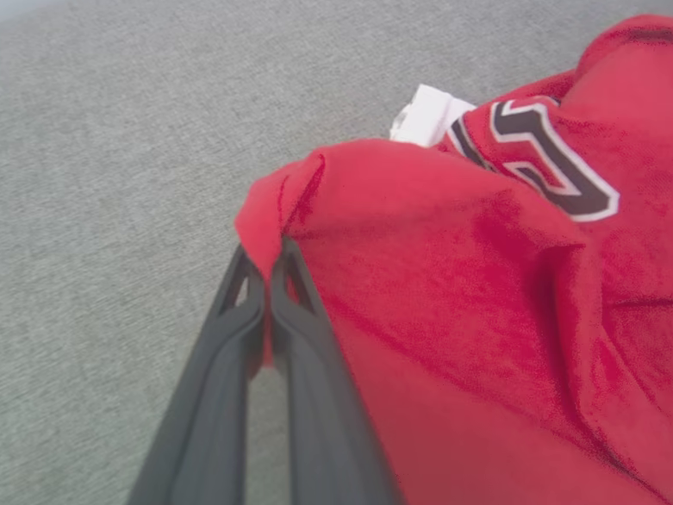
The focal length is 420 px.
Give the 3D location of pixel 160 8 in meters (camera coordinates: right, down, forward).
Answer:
(-0.108, -0.151, 0.236)

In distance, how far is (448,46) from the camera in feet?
0.773

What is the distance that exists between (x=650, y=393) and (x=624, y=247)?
0.150ft

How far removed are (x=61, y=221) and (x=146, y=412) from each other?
0.301 feet

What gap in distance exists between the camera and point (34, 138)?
0.616 ft

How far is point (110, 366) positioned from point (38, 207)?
83 millimetres

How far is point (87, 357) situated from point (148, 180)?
3.16 inches

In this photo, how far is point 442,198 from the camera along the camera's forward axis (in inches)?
4.70

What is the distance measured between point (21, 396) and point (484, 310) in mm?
166

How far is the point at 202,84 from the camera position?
21.0 cm

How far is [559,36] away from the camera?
0.248m

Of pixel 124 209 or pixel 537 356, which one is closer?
pixel 537 356

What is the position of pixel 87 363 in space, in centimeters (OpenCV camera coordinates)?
(-9.5, 4.3, 15.2)

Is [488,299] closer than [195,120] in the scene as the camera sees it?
Yes

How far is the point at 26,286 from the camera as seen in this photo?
159 mm

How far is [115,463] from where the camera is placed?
0.143 metres

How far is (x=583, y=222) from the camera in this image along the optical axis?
13.5 centimetres

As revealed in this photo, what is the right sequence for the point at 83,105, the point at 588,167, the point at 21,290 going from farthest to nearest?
1. the point at 83,105
2. the point at 21,290
3. the point at 588,167

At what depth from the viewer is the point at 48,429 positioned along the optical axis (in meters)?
0.143

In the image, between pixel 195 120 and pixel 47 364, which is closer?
pixel 47 364

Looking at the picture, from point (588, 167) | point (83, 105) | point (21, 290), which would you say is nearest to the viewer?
point (588, 167)

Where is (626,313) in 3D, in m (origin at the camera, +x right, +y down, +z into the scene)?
(0.089, 0.019, 0.141)
